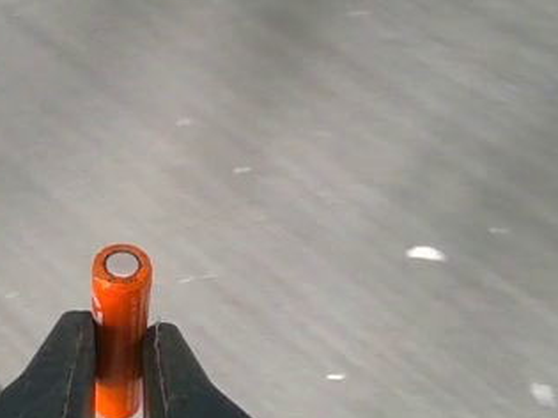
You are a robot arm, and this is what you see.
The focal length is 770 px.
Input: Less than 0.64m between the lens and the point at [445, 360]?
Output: Yes
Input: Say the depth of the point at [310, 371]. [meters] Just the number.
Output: 0.33
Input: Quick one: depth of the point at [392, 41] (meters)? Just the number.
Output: 0.31
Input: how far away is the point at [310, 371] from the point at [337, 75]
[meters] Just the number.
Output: 0.12
